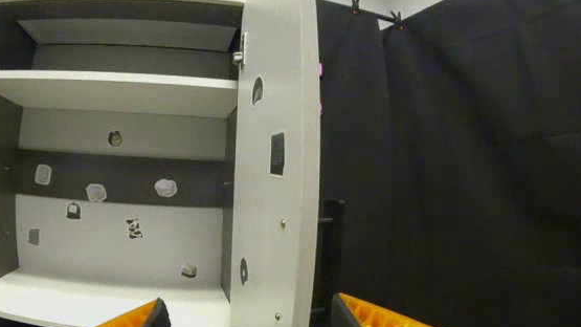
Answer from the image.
What's the depth to the spot at pixel column 380, row 107? Tell me briefly.
Answer: I'd estimate 111.2 cm.
Farther one, the spot at pixel column 427, row 92 or the spot at pixel column 125, row 2? Tell me briefly.
Answer: The spot at pixel column 427, row 92 is more distant.
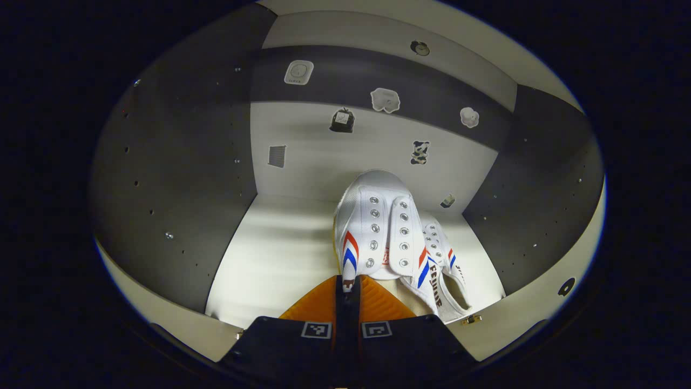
What's the depth to the spot at pixel column 314, row 327? Tell me briefly.
Answer: I'd estimate 5.1 cm.
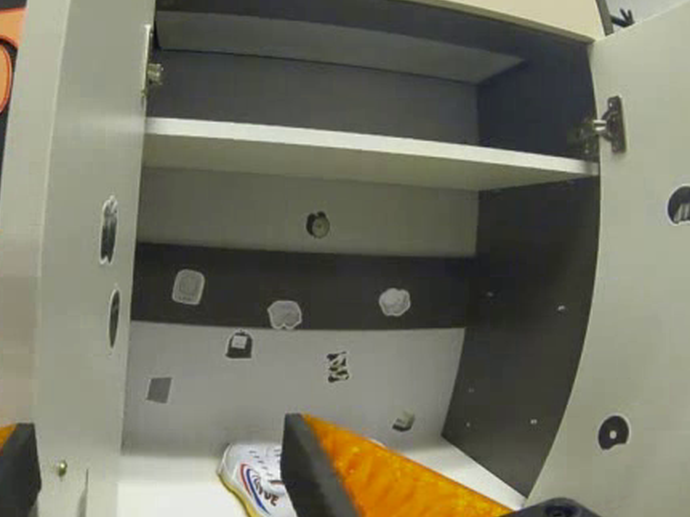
What's the depth to the spot at pixel column 522, row 311? Tell me briefly.
Answer: I'd estimate 67.4 cm.
